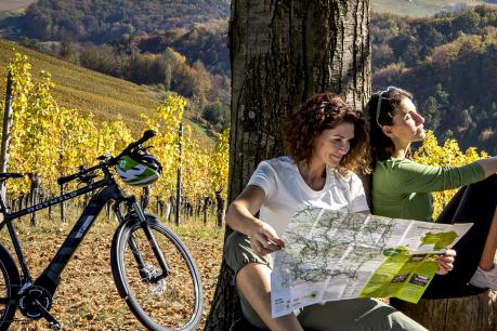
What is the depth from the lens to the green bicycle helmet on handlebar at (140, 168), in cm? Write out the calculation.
Opposite edges: (114, 168), (161, 168)
Actual size parallel to the image plane ≈ 26.5 cm
Size in the image = 161 − 114 = 47 px
Focal length ≈ 740 px
Depth = focal length × actual size / size in the image = 740 × 26.5 / 47 = 417.2 cm
